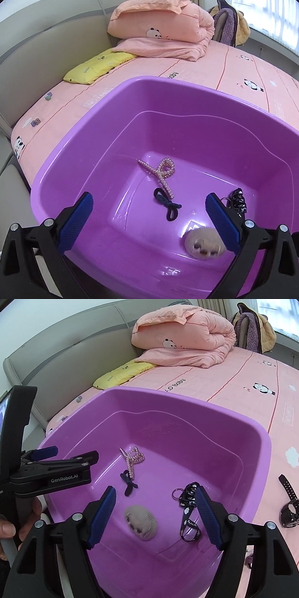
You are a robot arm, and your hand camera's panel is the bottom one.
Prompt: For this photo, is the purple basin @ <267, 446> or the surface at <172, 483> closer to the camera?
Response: purple basin @ <267, 446>

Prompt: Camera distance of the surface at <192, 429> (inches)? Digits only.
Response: 9.5

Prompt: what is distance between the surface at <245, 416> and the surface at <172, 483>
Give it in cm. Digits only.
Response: 22.2

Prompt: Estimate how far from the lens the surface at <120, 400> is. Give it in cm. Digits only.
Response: 33.1

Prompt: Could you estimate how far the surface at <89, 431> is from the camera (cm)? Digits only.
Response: 32.8

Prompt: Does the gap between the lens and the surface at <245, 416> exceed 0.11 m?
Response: yes

